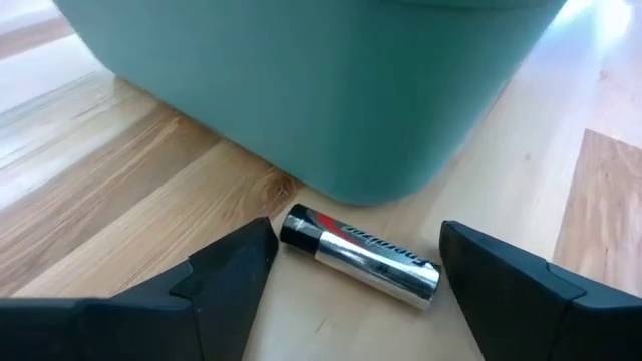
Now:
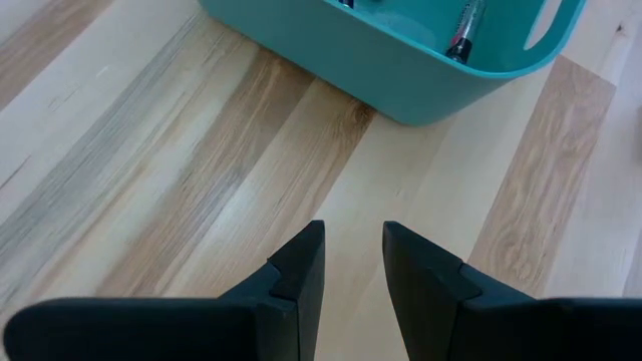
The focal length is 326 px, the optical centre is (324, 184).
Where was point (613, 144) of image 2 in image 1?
out of view
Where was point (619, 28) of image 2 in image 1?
out of view
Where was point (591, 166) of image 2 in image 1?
out of view
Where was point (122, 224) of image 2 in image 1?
out of view
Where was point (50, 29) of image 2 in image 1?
out of view
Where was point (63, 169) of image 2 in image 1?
out of view
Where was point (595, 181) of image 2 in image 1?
out of view
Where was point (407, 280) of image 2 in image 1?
on the gripper
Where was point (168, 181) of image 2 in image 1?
out of view
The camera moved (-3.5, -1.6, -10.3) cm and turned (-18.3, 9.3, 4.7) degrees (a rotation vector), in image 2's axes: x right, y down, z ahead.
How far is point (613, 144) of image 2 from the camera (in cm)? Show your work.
Match in image 1: out of view, so can't triangulate
Depth ≈ 21.1 cm
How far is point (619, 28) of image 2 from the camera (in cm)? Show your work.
Match in image 1: out of view, so can't triangulate
Depth ≈ 23.5 cm
